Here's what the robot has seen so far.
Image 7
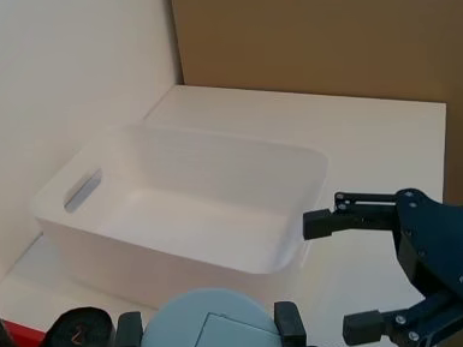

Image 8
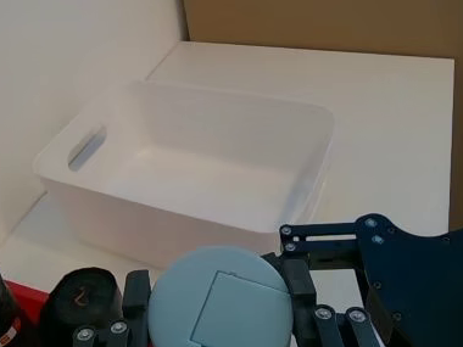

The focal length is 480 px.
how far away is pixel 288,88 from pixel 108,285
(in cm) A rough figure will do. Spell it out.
fifty-three centimetres

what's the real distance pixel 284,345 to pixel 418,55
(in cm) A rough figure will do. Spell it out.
seventy-five centimetres

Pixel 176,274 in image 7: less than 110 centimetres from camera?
yes

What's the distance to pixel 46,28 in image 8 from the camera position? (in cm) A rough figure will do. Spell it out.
fifty-nine centimetres

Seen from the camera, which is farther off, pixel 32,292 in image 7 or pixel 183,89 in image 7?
pixel 183,89 in image 7

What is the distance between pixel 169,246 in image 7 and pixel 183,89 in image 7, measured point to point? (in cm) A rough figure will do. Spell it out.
forty-four centimetres

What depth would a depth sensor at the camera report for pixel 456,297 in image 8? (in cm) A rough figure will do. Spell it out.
twenty-one centimetres

